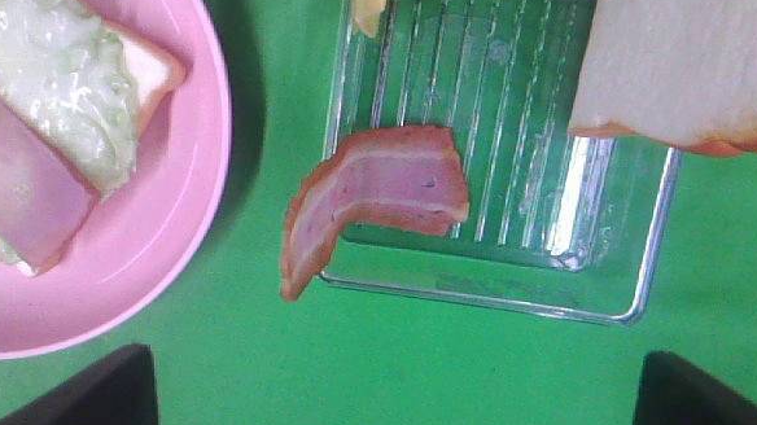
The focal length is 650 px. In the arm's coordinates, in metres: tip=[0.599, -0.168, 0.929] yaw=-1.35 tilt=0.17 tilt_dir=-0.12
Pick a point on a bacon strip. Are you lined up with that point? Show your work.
Bacon strip: at (390, 176)
Spot straight below the gripper: (370, 223)
Error right in the image ~ 0.009 m
Error up in the image ~ 0.021 m
Image right, in the arm's axes = (cos(yaw), sin(yaw)) = (cos(-1.35), sin(-1.35)) = (0.219, -0.976)
Image up, in the arm's axes = (-sin(yaw), cos(yaw)) = (0.976, 0.219)
Move = error right * image right + error up * image up = 0.009 * (0.219, -0.976) + 0.021 * (0.976, 0.219) = (0.022, -0.004) m
Target = tip + move = (0.599, -0.168) + (0.022, -0.004) = (0.621, -0.172) m
Length of the move = sqrt(0.022**2 + (-0.004)**2) = 0.022 m
Lined up (within 0.02 m)? 0.022 >= 0.02, so no
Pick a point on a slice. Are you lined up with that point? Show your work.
Slice: at (699, 64)
Spot straight below the gripper: (370, 223)
Error right in the image ~ 0.098 m
Error up in the image ~ 0.065 m
Image right, in the arm's axes = (cos(yaw), sin(yaw)) = (cos(-1.35), sin(-1.35)) = (0.219, -0.976)
Image up, in the arm's axes = (-sin(yaw), cos(yaw)) = (0.976, 0.219)
Move = error right * image right + error up * image up = 0.098 * (0.219, -0.976) + 0.065 * (0.976, 0.219) = (0.085, -0.081) m
Target = tip + move = (0.599, -0.168) + (0.085, -0.081) = (0.684, -0.249) m
Length of the move = sqrt(0.085**2 + (-0.081)**2) = 0.117 m
Lined up (within 0.02 m)? 0.117 >= 0.02, so no
